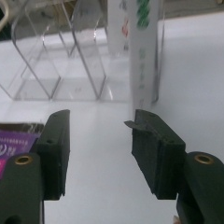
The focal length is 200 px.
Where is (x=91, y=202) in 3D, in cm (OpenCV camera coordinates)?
(-2.2, 9.4, 21.0)

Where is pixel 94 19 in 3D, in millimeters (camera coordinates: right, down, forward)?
(-23, -121, 262)

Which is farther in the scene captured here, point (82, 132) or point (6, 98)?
point (6, 98)

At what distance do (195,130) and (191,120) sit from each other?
0.044ft

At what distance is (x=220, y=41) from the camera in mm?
311

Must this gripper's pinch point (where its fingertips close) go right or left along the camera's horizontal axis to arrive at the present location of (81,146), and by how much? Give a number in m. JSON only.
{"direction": "left", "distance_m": 0.031}

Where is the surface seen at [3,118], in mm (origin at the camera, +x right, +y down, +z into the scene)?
(-174, 11, 305)

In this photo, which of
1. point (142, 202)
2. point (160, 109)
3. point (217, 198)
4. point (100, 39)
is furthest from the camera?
point (100, 39)

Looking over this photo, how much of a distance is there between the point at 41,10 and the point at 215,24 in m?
0.265

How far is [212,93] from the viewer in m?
0.261

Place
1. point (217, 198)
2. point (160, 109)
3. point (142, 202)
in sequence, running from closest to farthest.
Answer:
point (217, 198) < point (142, 202) < point (160, 109)

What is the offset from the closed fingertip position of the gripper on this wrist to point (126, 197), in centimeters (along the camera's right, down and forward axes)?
(2.1, 8.0, 9.6)

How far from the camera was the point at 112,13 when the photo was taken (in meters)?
0.294

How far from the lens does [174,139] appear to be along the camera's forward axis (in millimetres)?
75

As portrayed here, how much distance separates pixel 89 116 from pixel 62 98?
0.195 feet

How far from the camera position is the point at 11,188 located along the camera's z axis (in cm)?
5.2

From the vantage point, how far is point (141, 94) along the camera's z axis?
0.605 feet

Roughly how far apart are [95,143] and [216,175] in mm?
193

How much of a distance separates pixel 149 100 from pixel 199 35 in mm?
200

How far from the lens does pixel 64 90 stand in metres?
0.313

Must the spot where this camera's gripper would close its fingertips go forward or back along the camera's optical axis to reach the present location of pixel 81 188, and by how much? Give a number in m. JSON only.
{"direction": "forward", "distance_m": 0.108}

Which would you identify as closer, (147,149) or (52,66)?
(147,149)

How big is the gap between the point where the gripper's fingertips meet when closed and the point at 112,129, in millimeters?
145

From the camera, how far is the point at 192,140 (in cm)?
23.0

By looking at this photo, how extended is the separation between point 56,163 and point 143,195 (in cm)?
16.0

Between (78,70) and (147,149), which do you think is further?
(78,70)

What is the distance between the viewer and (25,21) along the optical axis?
0.246 meters
